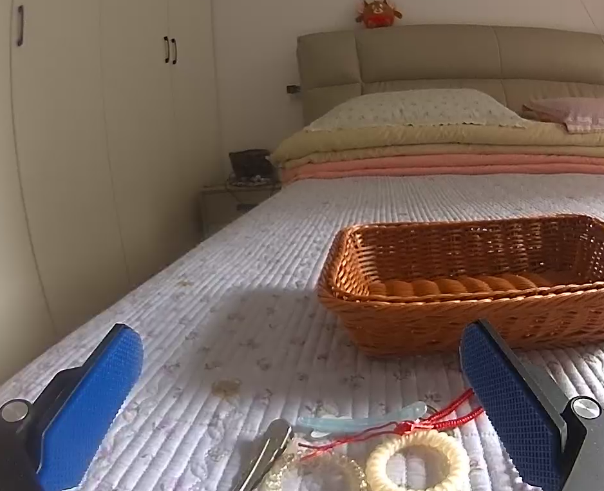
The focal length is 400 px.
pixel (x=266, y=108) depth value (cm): 199.6
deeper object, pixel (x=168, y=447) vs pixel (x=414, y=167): pixel (x=414, y=167)
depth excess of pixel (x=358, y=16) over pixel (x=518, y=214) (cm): 109.5
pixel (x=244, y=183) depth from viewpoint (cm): 183.9
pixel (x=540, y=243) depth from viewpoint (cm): 36.8
